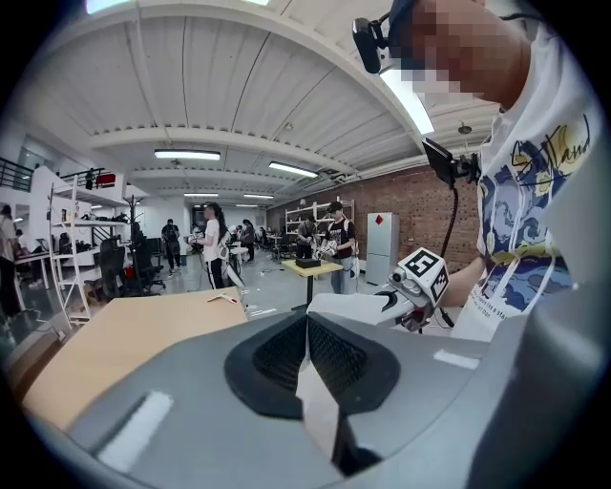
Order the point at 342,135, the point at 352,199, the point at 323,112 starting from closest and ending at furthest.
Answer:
the point at 323,112 < the point at 342,135 < the point at 352,199

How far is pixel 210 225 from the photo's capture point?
1.693m

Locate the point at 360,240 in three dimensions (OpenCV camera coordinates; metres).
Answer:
(1.536, -0.036, 3.774)

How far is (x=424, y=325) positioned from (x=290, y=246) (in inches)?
196.56

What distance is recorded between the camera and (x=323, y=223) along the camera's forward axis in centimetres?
481.6

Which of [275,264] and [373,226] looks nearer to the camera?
[373,226]

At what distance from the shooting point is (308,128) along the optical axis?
2.048 metres

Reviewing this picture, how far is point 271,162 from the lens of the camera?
267.2 centimetres

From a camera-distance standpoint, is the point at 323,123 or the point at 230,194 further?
the point at 230,194

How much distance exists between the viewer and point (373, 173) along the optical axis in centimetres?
297.4

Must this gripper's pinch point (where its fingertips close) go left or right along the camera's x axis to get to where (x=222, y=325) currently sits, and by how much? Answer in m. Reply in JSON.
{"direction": "left", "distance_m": 0.408}

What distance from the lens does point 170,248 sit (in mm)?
3123

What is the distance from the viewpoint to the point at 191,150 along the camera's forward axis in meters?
1.757

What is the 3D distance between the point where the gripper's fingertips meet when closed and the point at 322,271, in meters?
1.582

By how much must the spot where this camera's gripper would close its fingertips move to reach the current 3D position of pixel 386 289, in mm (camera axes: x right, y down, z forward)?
(157, 44, 148)

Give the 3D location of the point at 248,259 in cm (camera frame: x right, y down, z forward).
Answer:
(-205.8, 66.1, 509.5)

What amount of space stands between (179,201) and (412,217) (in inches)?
286.96

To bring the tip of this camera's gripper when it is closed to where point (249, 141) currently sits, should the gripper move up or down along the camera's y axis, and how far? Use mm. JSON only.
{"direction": "up", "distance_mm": 1798}

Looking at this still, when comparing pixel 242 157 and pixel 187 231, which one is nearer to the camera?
pixel 242 157

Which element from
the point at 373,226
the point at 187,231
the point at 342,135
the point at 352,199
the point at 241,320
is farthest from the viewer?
the point at 187,231

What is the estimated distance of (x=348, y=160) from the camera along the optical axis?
10.716ft

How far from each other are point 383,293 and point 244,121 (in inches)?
106.29

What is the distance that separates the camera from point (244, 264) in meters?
4.684

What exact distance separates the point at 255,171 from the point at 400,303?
4610 mm

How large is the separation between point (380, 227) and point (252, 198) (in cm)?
452.5

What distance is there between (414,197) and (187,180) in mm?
6172

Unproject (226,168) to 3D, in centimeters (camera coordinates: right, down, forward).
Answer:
(-216.1, -203.9, 346.9)
